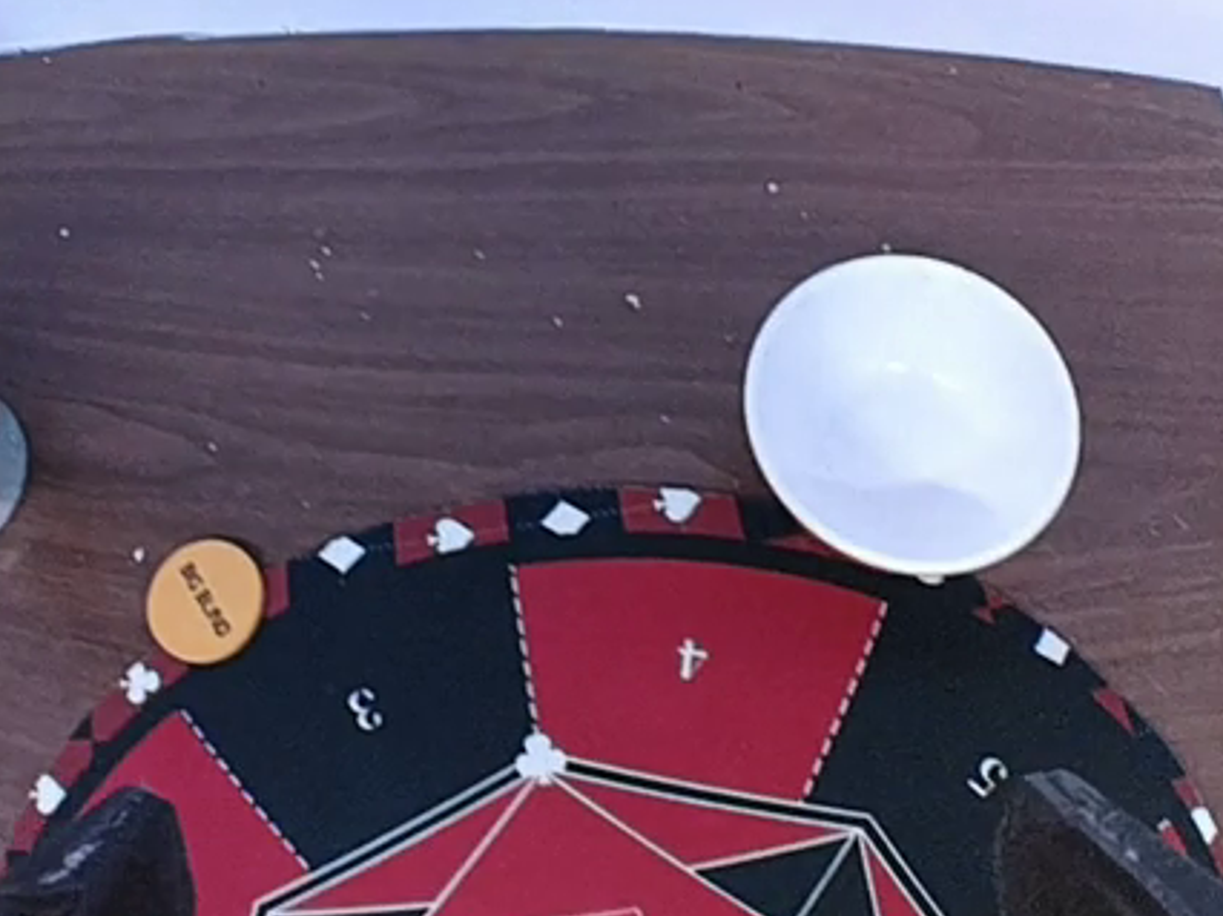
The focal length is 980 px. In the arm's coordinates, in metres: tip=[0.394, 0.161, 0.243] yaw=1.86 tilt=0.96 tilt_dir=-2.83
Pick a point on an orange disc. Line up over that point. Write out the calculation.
Orange disc: at (205, 604)
Spot straight below the gripper: (620, 864)
Error right in the picture ~ -0.151 m
Error up in the picture ~ 0.090 m
Picture right, in the arm's axes = (cos(yaw), sin(yaw)) = (cos(1.86), sin(1.86)) = (-0.285, 0.958)
Picture up, in the arm's axes = (-sin(yaw), cos(yaw)) = (-0.958, -0.285)
Move = error right * picture right + error up * picture up = -0.151 * (-0.285, 0.958) + 0.090 * (-0.958, -0.285) = (-0.043, -0.170) m
Target = tip + move = (0.394, 0.161) + (-0.043, -0.170) = (0.351, -0.009) m
Distance to move = sqrt((-0.043)**2 + (-0.170)**2) = 0.175 m
Lined up before moving (within 0.02 m)? 0.175 >= 0.02, so no
